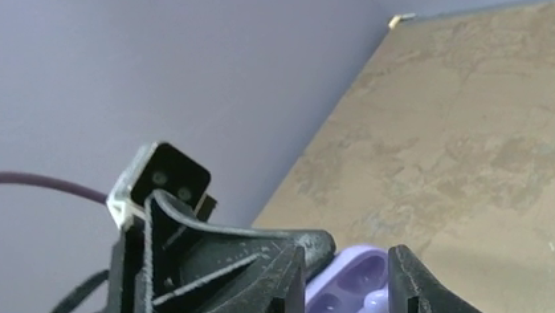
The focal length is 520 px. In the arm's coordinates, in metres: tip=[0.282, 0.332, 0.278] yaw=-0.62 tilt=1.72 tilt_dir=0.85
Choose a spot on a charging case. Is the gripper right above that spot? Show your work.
Charging case: at (358, 271)
Going straight down, the gripper lands: below the picture
Gap right in the picture: about -0.016 m
Gap up in the picture: about 0.022 m
Picture right, in the arm's axes = (cos(yaw), sin(yaw)) = (cos(-0.62), sin(-0.62)) = (0.814, -0.581)
Picture up, in the arm's axes = (-sin(yaw), cos(yaw)) = (0.581, 0.814)
Move = gap right * picture right + gap up * picture up = -0.016 * (0.814, -0.581) + 0.022 * (0.581, 0.814) = (0.000, 0.027) m
Goal = tip + move = (0.282, 0.332) + (0.000, 0.027) = (0.282, 0.359) m
Distance to move = sqrt(0.000^2 + 0.027^2) = 0.027 m
Lined up (within 0.02 m)? 0.027 >= 0.02, so no
